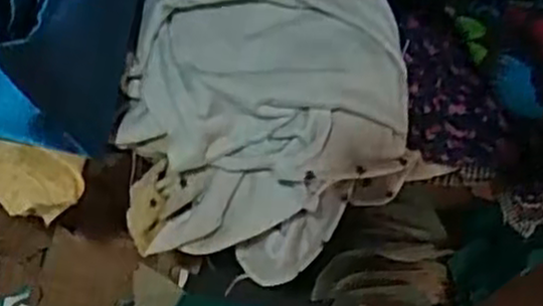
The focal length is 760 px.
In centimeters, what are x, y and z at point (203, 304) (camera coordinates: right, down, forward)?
(-6.4, 14.2, 70.2)

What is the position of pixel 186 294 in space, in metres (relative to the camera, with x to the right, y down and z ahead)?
(-0.080, 0.133, 0.705)

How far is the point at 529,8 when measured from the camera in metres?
0.521

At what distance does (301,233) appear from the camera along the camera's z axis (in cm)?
52.5

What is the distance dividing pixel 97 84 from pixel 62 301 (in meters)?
0.207

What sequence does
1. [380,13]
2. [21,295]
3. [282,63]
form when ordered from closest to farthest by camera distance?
1. [282,63]
2. [380,13]
3. [21,295]

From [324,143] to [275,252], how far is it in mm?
108

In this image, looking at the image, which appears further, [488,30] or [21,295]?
[21,295]

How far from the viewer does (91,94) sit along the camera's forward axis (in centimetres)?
72.1

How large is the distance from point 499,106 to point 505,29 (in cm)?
5.2

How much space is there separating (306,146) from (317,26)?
0.078 metres

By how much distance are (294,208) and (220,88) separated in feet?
0.302

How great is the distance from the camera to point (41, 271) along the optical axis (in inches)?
27.99

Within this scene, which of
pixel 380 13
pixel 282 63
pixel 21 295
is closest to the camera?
pixel 282 63

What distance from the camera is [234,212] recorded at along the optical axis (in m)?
0.502

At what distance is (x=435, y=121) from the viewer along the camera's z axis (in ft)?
1.684

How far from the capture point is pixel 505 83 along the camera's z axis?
0.514 meters

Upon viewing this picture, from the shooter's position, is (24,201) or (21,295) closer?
(24,201)

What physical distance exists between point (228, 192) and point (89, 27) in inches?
8.83

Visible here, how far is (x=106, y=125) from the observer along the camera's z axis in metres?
0.775

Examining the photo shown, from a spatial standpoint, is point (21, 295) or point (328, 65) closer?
point (328, 65)

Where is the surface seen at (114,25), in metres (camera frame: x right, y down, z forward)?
(-0.132, -0.106, 0.634)

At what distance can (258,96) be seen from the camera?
1.502 feet
